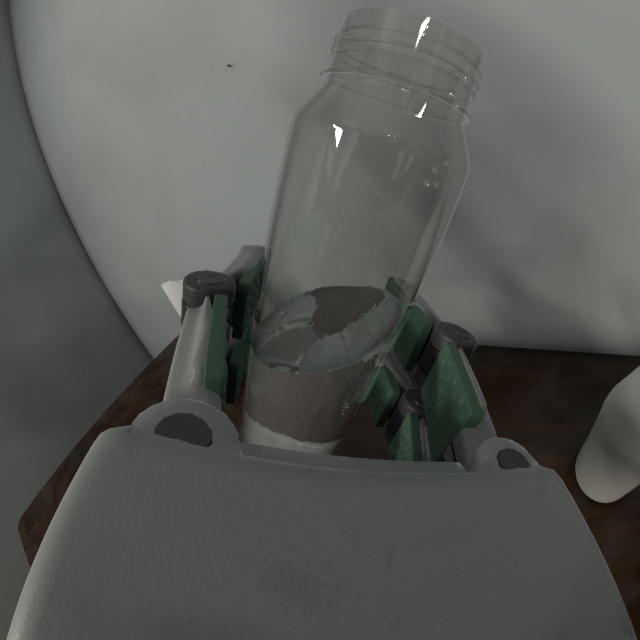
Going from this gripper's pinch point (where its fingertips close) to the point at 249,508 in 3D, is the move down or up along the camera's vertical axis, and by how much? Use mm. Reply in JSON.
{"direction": "down", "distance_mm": 17}

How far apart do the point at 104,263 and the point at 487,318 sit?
3.165ft

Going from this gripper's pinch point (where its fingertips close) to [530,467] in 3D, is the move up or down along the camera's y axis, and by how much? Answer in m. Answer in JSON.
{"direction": "down", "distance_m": 0.024}

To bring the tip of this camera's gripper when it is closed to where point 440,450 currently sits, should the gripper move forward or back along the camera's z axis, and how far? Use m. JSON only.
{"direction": "back", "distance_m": 0.063}

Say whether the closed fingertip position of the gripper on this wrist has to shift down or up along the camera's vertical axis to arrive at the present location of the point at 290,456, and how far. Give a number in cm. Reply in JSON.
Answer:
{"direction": "down", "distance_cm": 1.7}

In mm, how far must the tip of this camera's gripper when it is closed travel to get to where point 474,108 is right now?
251

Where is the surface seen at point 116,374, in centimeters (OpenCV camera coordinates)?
(-71.5, 19.1, 89.2)

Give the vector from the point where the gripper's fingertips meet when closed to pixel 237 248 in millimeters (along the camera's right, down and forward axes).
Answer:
(-129, -116, 327)

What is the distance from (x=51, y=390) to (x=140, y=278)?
1.667ft

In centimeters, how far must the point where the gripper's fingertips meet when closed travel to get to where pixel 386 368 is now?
3.3

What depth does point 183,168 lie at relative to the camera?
1.301 feet

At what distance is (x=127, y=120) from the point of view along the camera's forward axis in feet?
1.226

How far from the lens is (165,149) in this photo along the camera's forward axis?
0.386 m

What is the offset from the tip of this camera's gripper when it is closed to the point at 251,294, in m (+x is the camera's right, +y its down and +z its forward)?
(-0.022, -0.012, -0.033)

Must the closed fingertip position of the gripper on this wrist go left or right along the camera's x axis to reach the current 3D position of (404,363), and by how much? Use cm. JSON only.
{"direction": "right", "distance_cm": 3.0}

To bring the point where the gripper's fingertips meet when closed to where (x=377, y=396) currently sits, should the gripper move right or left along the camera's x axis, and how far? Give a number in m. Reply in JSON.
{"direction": "right", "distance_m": 0.024}

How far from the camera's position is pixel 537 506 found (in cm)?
3.3

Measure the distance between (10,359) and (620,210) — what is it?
1283 mm

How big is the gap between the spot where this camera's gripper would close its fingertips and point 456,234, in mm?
239

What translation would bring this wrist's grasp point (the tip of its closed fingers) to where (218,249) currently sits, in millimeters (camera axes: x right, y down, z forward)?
(-168, -121, 348)
